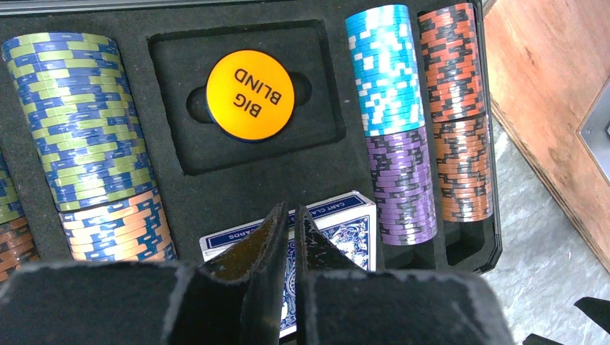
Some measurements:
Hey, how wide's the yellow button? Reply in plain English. The yellow button: about 4.8 cm.
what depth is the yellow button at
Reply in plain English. I'd say 17.0 cm.
